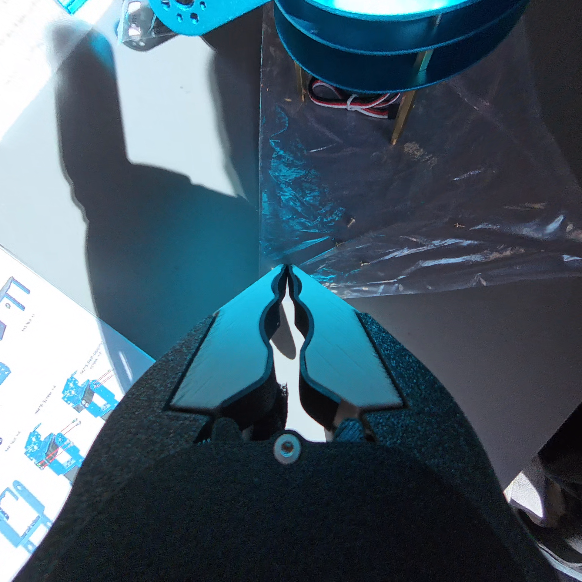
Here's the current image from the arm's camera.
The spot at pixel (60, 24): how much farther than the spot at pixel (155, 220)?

3.9 centimetres

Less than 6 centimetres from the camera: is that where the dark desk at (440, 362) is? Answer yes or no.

no

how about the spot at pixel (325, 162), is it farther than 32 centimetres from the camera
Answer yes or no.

no

